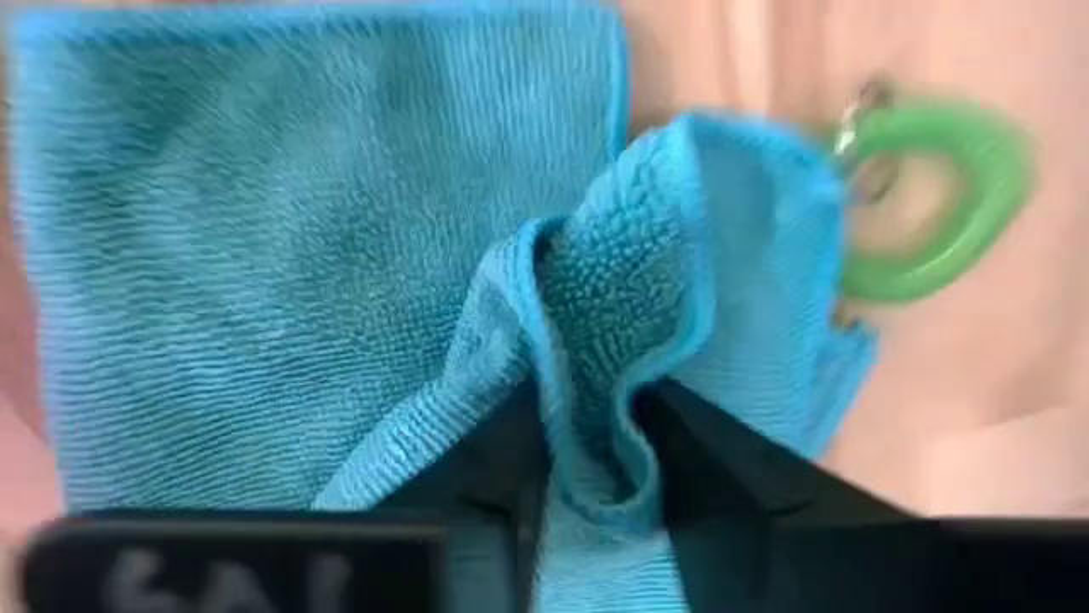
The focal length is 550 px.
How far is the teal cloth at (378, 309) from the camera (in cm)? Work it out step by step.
Physical size ≈ 15.1 cm
Opposite edges: (41, 313), (832, 305)
Size in pixels = √((832 - 41)² + (313 - 305)²) = 791 px
Distance from the camera = focal length × physical size / size in pixels = 550 × 15.1 / 791 = 10.5 cm
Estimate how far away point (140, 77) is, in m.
0.090
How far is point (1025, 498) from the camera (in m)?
0.172
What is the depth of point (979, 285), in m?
0.140
